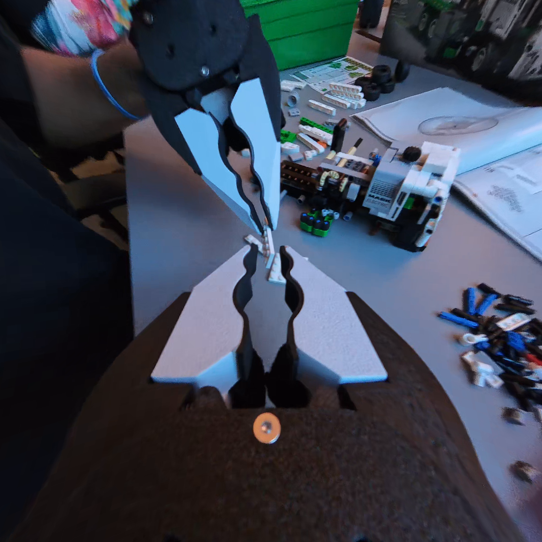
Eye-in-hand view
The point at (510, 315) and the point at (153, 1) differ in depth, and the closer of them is the point at (153, 1).
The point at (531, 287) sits 193 mm from the camera.
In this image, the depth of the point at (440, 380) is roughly 163 mm.
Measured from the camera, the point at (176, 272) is 229 mm away.
